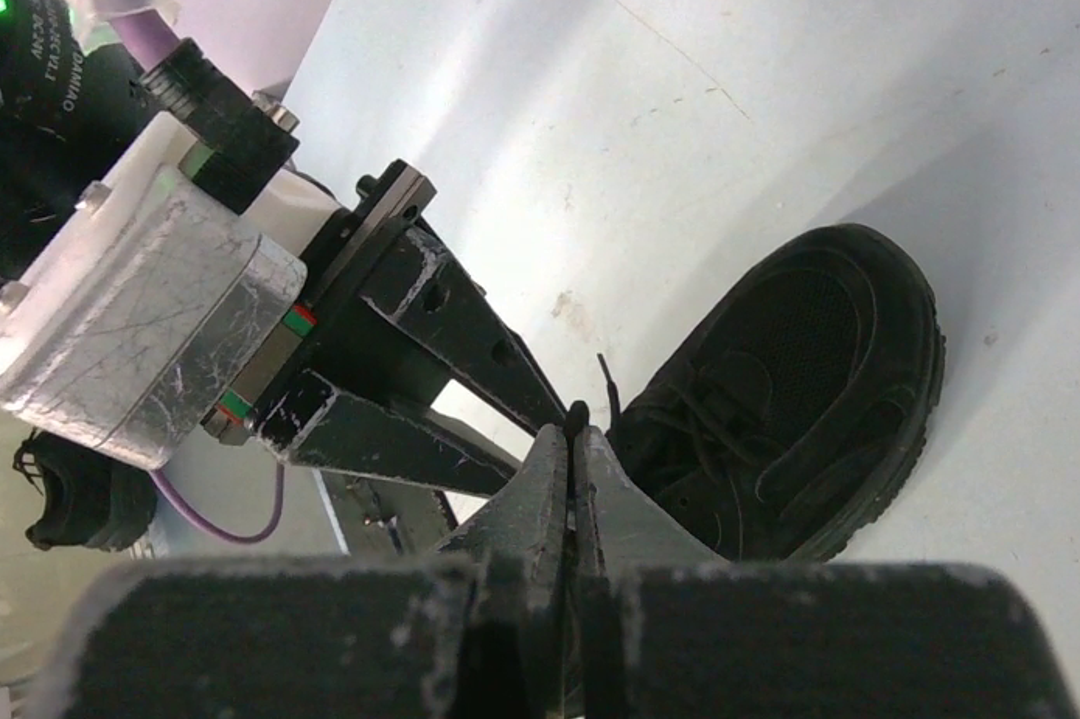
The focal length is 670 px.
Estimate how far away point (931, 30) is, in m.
0.277
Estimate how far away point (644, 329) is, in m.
0.367
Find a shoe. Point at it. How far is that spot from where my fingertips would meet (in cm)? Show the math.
Where the fingertips would meet: at (571, 437), depth ≈ 14.9 cm
Shoe: at (768, 440), depth ≈ 24.6 cm
Forward = object depth − fingertip depth = 24.6 − 14.9 = 9.7 cm
Right of the fingertips ≈ 7.2 cm
Down from the fingertips ≈ 1.3 cm
Total distance = √(forward² + right² + down²) = √(9.7² + 7.2² + 1.3²) = 12.1 cm
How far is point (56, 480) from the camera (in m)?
0.748
